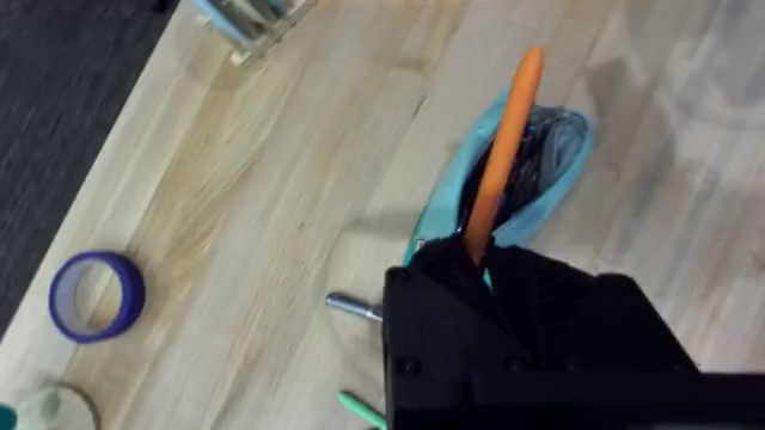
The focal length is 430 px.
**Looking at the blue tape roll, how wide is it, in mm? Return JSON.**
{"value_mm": 103}

